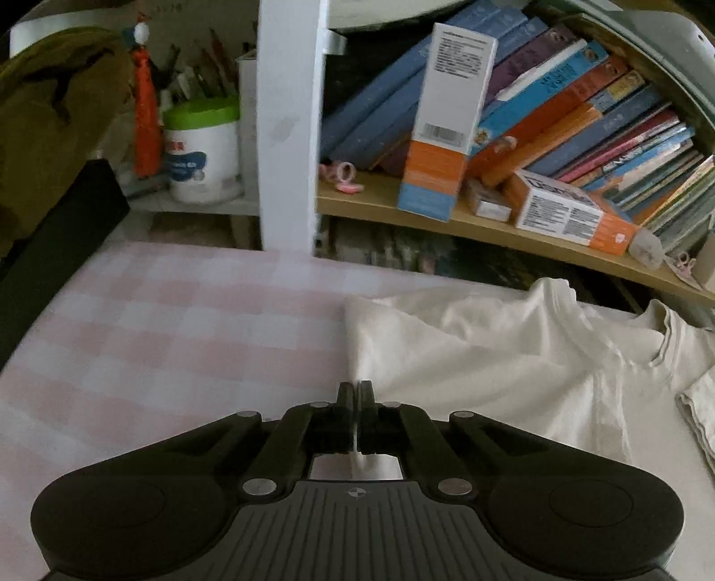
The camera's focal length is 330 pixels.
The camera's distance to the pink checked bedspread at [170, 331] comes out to 0.187 m.
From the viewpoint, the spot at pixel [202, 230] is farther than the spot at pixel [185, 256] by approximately 0.049 m.
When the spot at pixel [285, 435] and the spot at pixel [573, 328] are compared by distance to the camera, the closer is the spot at pixel [285, 435].
